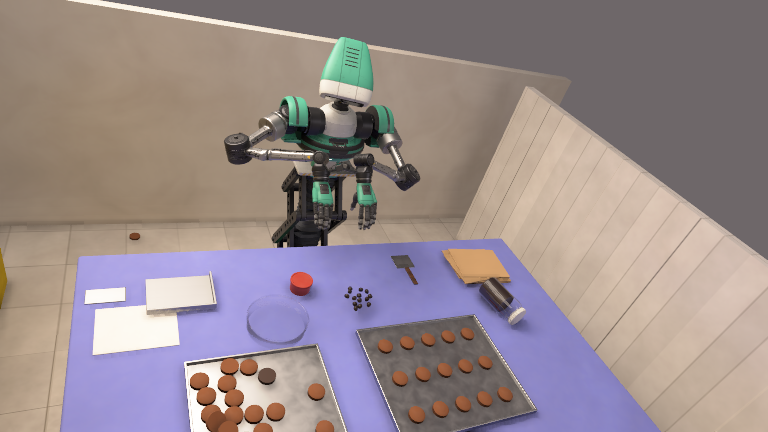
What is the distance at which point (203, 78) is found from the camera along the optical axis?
2.741 m

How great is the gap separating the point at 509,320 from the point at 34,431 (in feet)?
6.808

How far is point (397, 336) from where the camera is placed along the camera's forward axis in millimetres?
1990

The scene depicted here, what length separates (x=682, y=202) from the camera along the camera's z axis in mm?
2393

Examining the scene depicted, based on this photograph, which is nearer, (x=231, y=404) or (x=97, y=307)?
(x=231, y=404)

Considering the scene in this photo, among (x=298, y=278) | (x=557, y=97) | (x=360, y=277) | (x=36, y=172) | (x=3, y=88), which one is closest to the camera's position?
(x=298, y=278)

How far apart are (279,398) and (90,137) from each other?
198.3 centimetres

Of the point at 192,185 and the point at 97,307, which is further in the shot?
the point at 192,185

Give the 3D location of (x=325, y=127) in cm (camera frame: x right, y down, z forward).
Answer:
(-25.1, -38.0, 209.2)

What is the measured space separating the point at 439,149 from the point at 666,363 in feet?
6.724

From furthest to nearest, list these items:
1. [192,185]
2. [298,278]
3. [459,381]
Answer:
[192,185] → [298,278] → [459,381]

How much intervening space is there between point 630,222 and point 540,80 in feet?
4.915

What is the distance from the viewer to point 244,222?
11.363 feet

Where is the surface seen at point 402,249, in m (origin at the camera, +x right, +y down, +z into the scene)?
(0.094, 0.171, 2.481)

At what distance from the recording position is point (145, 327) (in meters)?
1.703

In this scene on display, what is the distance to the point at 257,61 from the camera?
2.794m

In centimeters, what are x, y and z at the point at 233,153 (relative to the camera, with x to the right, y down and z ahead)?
(-56.1, -23.3, 181.4)

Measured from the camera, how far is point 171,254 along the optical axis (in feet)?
6.612

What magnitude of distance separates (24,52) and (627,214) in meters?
3.170

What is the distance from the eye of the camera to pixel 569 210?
9.832 ft

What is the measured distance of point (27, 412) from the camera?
6.801ft

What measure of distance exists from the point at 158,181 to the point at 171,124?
408mm

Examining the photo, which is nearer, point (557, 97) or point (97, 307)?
point (97, 307)
